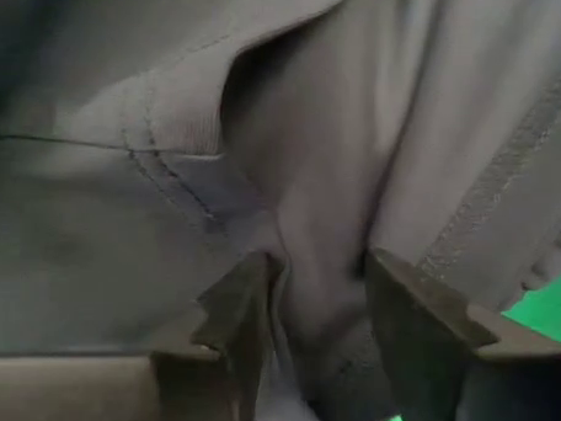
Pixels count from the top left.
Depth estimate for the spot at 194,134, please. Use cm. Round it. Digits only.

11

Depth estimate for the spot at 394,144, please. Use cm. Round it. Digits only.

13

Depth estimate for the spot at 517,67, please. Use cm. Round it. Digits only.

13

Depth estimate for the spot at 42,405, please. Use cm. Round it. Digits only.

3

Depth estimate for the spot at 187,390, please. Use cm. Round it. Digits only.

4

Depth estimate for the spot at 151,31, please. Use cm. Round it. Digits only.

12

